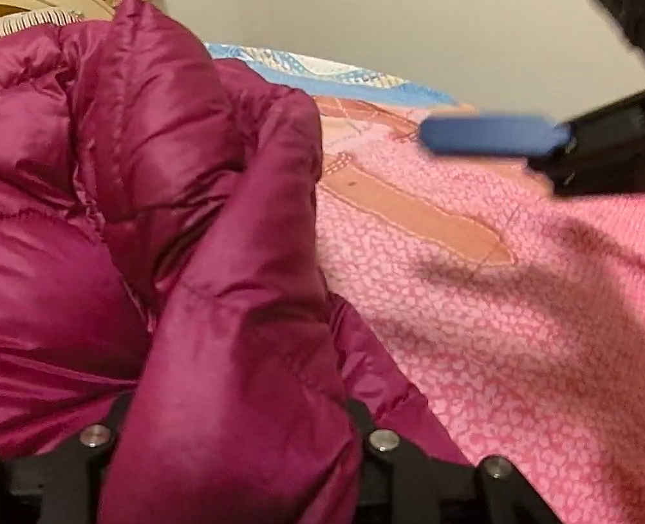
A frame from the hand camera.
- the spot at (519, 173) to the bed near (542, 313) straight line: 15.2 centimetres
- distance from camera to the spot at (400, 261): 19.5 centimetres
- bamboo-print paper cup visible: No
